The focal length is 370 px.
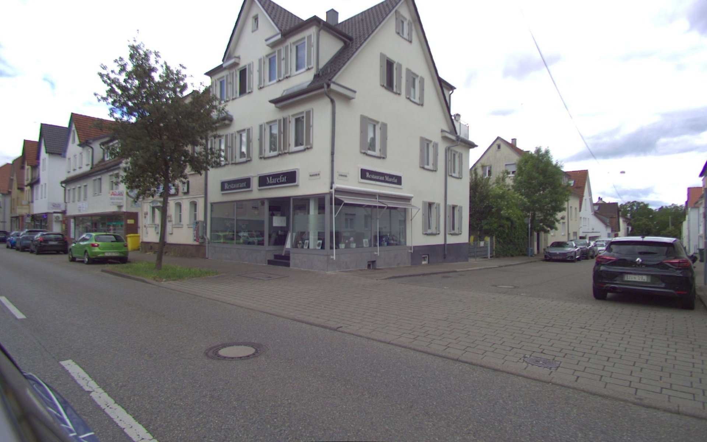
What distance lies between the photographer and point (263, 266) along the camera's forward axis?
14266 millimetres

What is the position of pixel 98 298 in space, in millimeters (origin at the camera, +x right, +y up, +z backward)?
(-5541, -1699, -8172)

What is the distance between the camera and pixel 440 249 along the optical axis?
60.4 ft

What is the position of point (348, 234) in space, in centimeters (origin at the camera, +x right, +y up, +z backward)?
(2, -54, -1414)

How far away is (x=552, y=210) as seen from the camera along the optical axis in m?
30.5

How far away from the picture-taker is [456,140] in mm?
19442

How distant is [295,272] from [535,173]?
78.4 ft

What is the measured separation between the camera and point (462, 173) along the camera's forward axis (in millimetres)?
20418

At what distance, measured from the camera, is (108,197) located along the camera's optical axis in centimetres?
2727

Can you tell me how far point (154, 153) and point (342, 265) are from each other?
7566 millimetres

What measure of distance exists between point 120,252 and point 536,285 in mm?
17401

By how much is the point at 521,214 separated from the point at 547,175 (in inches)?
269

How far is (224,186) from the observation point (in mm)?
16716

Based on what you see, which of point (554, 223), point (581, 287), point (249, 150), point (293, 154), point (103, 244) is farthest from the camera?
point (554, 223)

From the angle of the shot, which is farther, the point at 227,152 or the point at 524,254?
the point at 524,254

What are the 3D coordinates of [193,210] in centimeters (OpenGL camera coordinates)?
(-804, 50, -1912)

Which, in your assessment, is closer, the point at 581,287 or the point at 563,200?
the point at 581,287

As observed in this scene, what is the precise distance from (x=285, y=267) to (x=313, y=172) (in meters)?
3.60

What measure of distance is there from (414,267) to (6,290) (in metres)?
13.2

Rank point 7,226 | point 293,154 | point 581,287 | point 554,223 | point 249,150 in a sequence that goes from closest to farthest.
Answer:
1. point 581,287
2. point 293,154
3. point 249,150
4. point 554,223
5. point 7,226

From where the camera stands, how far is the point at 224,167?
16832mm

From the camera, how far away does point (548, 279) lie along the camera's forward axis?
12420mm

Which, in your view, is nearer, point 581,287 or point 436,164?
point 581,287
